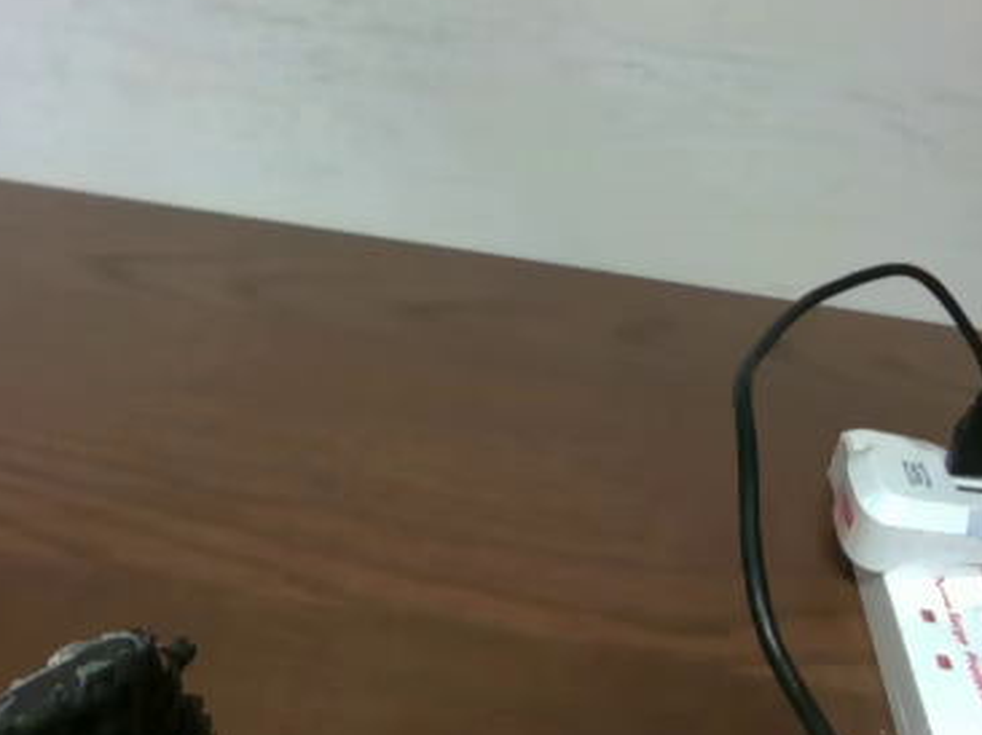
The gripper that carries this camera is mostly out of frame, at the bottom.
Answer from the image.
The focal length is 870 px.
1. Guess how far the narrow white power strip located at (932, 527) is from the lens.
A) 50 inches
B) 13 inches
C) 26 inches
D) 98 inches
B)
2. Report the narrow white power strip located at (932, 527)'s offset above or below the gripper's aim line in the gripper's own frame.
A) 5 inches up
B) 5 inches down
B)
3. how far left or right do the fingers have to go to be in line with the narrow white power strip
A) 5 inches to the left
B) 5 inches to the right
B)
